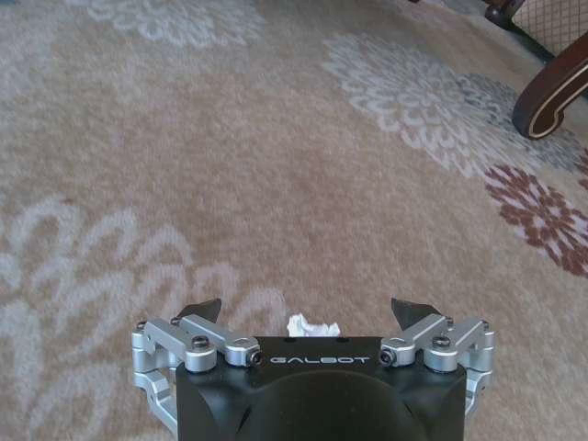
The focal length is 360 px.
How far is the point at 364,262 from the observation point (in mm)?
355

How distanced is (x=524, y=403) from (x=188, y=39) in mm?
593

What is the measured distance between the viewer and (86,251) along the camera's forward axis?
26.7 centimetres

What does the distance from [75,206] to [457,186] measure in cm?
46.9

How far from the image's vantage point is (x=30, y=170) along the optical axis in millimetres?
295

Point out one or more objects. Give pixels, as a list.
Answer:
- white scrap (311,323)

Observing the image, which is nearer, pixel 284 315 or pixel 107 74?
pixel 284 315

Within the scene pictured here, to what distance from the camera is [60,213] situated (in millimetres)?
280

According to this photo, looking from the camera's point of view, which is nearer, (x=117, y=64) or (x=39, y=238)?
(x=39, y=238)

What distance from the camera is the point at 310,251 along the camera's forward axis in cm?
34.1

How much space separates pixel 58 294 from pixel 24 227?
64 mm

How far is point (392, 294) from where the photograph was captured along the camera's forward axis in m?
0.337

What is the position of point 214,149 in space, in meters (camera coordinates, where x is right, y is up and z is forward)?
(-0.082, 0.079, 0.390)

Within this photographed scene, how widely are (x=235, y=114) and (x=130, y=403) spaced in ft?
1.097

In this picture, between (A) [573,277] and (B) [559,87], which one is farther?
(B) [559,87]

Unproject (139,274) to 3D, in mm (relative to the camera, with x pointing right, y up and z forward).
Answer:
(-113, -39, 270)

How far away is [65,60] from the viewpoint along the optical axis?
403mm

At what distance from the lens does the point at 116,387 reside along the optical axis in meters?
0.218
